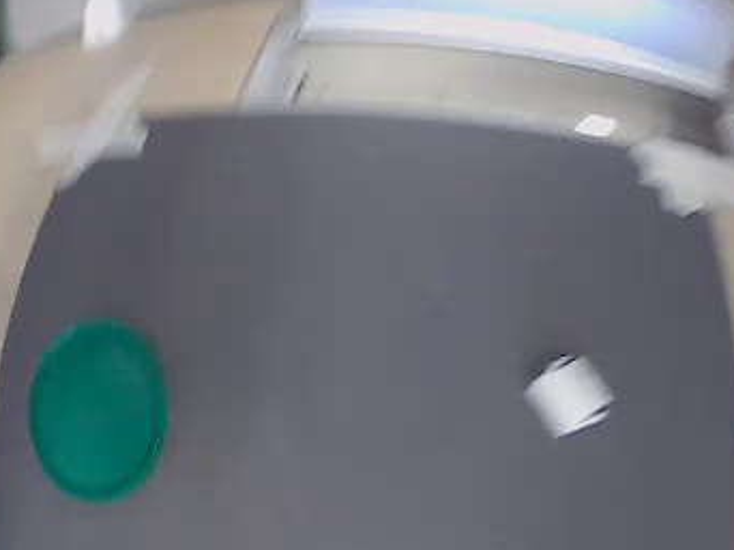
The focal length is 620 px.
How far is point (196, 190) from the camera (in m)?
0.276
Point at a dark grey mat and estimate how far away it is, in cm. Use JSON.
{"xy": [346, 447], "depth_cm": 23.6}
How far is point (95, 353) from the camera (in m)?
0.230
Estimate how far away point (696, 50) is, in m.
0.356
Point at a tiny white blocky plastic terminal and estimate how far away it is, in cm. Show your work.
Pixel: (571, 396)
Endpoints: (547, 365), (590, 426)
Apparent span = √((590 - 547)² + (426 - 365)²) = 75 px
Physical span ≈ 3.1 cm
Distance from the camera = focal length × physical span / apparent span = 620 × 3.1 / 75 = 25.6 cm
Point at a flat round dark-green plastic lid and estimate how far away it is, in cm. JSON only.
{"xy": [97, 409], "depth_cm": 22.1}
